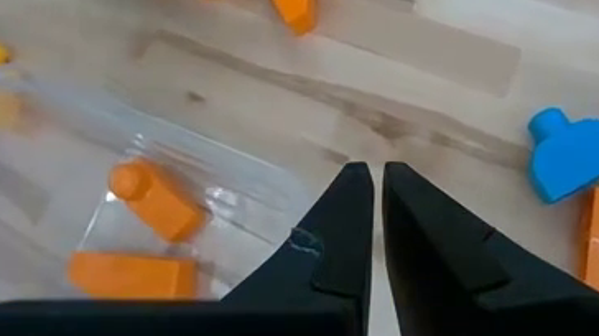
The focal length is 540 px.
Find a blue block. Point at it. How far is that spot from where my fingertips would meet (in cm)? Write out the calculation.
Where the fingertips would meet: pixel (387, 189), depth ≈ 10.9 cm
Blue block: pixel (580, 149), depth ≈ 36.6 cm
Forward = object depth - fingertip depth = 36.6 - 10.9 = 25.7 cm
Right of the fingertips ≈ 15.7 cm
Down from the fingertips ≈ 1.6 cm
Total distance = sqrt(forward^2 + right^2 + down^2) = sqrt(25.7^2 + 15.7^2 + 1.6^2) = 30.2 cm
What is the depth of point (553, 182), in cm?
36.3
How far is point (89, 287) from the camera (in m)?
0.41
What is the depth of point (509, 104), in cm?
41.7
